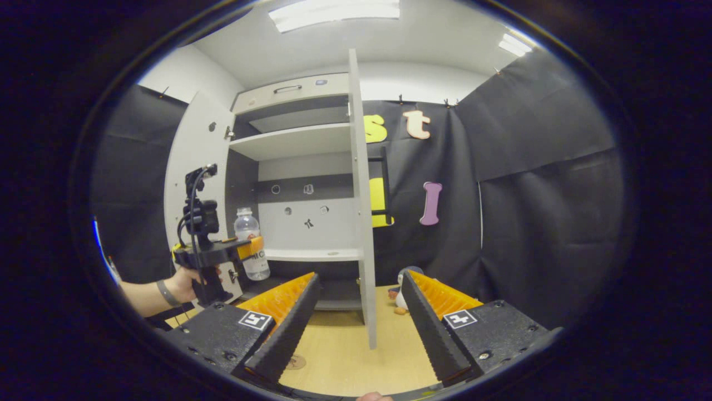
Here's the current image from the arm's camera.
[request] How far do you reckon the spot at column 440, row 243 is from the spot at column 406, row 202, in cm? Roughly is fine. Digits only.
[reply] 39
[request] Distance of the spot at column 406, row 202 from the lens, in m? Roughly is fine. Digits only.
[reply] 1.02
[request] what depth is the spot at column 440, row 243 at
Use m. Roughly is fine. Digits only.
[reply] 1.04
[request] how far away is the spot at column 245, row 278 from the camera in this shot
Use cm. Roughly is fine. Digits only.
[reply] 58
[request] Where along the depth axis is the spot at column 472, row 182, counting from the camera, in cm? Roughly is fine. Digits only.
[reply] 97
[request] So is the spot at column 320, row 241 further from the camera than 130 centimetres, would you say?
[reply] no
